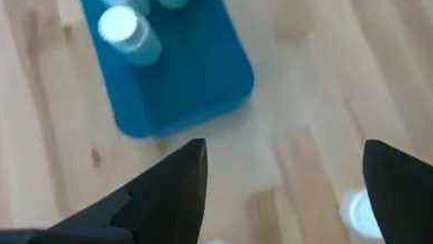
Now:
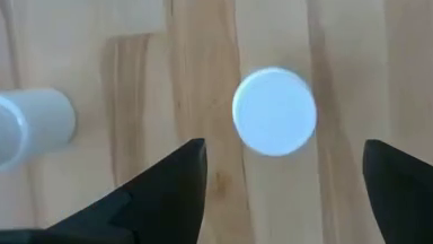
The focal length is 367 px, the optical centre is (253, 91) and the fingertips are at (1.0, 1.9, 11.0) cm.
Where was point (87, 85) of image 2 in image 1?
[241, 229]
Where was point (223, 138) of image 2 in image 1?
[334, 240]
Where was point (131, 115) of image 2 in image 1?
[273, 243]
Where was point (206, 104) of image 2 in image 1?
[319, 221]
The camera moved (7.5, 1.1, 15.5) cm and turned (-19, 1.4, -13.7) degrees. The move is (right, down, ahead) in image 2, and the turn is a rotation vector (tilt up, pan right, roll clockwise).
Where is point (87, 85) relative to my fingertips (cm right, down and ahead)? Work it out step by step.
Same point in image 1: (241, 229)
Lens distortion: small
Corrected for the turn = (241, 229) rotated by (19, -1.4, 13.7) degrees = (217, 95)
Shift in x = 217 - 87 = 130 px
Pixels from centre = 217 - 253 = -36 px
Depth = (focal length * move right - pixels from centre * move ahead) / shift = (367 * 7.5 - (-36) * 15.5) / 130 = (2752.5 - (-558)) / 130 = 3310.5 / 130 = 25.5 cm
Right of the camera = (x - centre x) * depth / focal length = (87 - 253) * 25.5 / 367 = -11.5 cm
Down from the camera = (y - centre y) * depth / focal length = (85 - 91) * 25.5 / 367 = -0.4 cm
From the fingertips = (right, down, depth) - fingertips = (-11.5, -0.4, 25.5) - (1.0, 1.9, 11.0) = (-12.5, -2.3, 14.5) cm
Between the fingers? no
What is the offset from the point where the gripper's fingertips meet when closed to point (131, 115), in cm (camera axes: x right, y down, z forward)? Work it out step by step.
Same point in image 1: (273, 243)
Lens distortion: small
Corrected for the turn = (273, 243) rotated by (19, -1.4, 13.7) degrees = (243, 114)
Shift in x = 243 - 131 = 112 px
Pixels from centre = 243 - 253 = -10 px
Depth = (focal length * move right - pixels from centre * move ahead) / shift = (367 * 7.5 - (-10) * 15.5) / 112 = (2752.5 - (-155)) / 112 = 2907.5 / 112 = 26.0 cm
Right of the camera = (x - centre x) * depth / focal length = (131 - 253) * 26.0 / 367 = -8.6 cm
Down from the camera = (y - centre y) * depth / focal length = (115 - 91) * 26.0 / 367 = 1.7 cm
From the fingertips = (right, down, depth) - fingertips = (-8.6, 1.7, 26.0) - (1.0, 1.9, 11.0) = (-9.6, -0.2, 15.0) cm
Between the fingers? no
